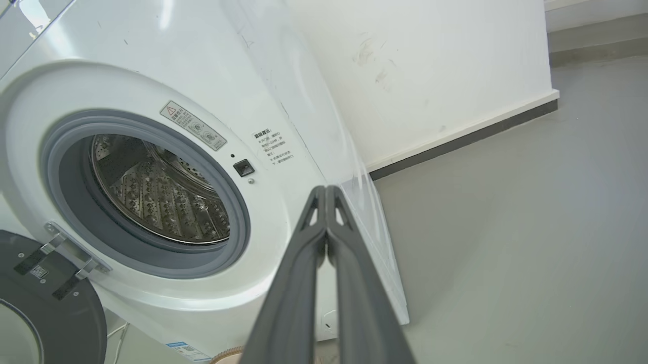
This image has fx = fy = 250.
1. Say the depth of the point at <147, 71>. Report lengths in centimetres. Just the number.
26.8
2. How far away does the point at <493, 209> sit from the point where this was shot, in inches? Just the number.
26.4
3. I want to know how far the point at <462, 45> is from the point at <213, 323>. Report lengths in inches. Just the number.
40.7
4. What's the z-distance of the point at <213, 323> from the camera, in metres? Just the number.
0.556
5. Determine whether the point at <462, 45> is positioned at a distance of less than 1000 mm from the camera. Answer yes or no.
yes
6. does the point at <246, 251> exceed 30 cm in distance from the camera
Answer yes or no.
yes
